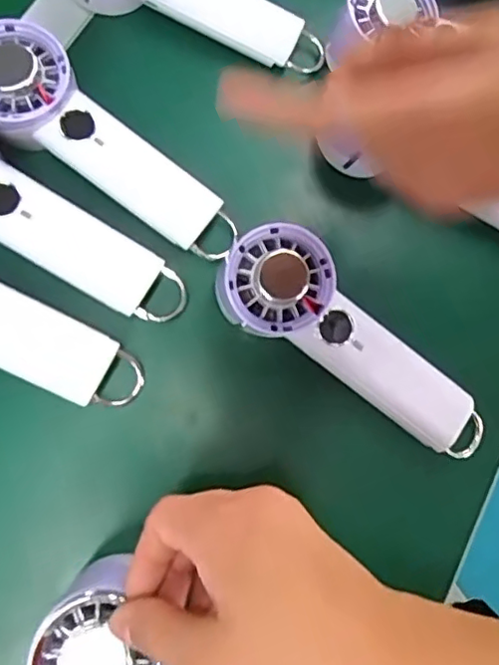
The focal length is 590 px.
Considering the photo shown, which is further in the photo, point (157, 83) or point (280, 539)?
point (157, 83)

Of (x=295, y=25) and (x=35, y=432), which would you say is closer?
(x=295, y=25)

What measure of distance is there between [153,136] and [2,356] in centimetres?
16.3

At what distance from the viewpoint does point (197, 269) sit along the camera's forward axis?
38.8 cm

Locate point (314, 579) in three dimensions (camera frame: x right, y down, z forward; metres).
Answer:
(0.028, 0.099, 0.267)

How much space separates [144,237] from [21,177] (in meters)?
0.083

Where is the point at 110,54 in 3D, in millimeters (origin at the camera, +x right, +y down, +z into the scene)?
(-96, -194, 389)

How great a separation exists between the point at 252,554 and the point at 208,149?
9.66 inches

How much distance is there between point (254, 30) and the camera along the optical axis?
39.0 cm

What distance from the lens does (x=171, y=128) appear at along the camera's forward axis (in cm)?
38.5

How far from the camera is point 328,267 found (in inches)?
13.56

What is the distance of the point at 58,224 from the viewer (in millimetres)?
381

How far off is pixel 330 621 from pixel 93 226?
0.842ft

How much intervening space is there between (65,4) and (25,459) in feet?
1.082

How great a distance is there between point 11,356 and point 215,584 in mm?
181

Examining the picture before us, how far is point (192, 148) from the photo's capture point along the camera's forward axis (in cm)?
38.6

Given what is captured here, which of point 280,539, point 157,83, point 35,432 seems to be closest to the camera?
point 280,539

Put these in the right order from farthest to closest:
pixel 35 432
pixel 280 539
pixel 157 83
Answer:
1. pixel 35 432
2. pixel 157 83
3. pixel 280 539

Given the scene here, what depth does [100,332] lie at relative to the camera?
37.7 centimetres

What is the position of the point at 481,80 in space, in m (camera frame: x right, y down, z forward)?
(0.086, -0.094, 0.200)

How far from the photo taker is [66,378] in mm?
371

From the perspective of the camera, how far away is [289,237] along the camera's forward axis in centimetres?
34.3
